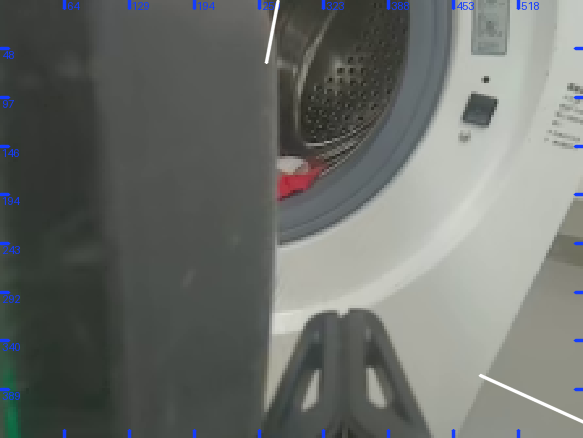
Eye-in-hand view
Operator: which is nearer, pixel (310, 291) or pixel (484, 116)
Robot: pixel (484, 116)
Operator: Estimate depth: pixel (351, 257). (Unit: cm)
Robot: 50.5 cm
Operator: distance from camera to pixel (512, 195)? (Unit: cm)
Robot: 45.4 cm
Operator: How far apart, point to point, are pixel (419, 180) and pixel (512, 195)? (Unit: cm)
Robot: 7.1 cm
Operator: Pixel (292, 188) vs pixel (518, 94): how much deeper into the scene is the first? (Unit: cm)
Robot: 7.5 cm
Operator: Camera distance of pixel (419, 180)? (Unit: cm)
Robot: 47.2 cm
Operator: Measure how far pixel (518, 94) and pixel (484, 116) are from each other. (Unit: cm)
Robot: 2.8 cm
